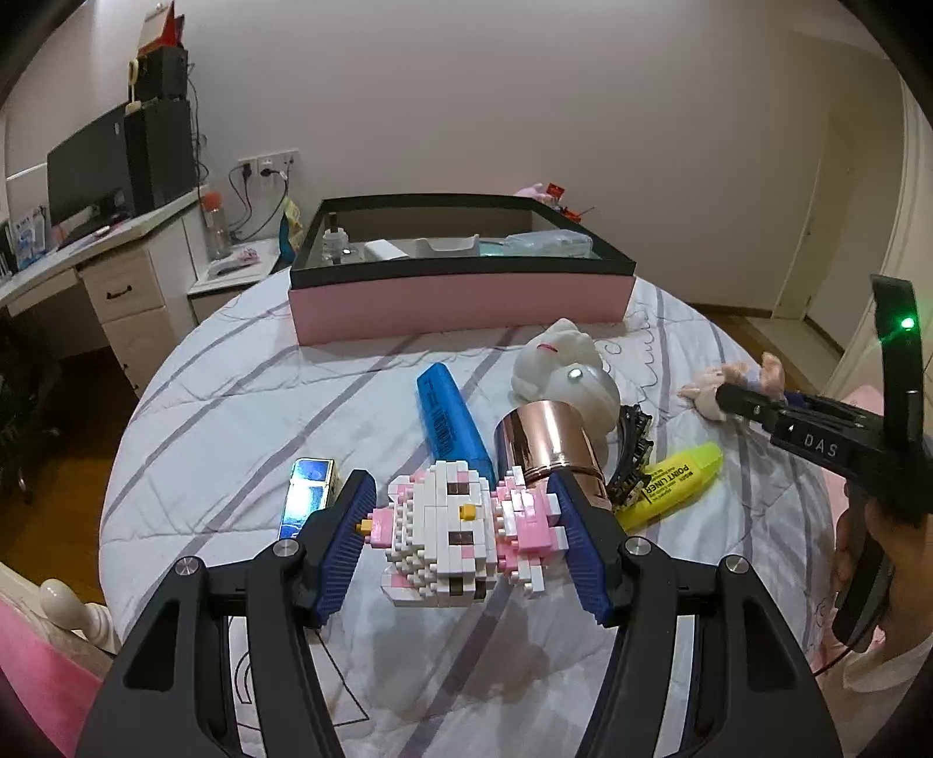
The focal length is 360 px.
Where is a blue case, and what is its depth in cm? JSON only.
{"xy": [452, 420], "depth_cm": 17.6}
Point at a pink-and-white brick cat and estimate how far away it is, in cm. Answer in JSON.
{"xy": [460, 536], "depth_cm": 8.8}
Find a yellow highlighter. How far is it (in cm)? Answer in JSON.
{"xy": [679, 480], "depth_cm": 15.8}
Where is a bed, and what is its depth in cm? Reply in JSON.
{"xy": [245, 408], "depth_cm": 18.9}
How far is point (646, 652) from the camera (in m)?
0.043
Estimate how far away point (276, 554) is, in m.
0.070
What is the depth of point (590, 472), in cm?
13.3
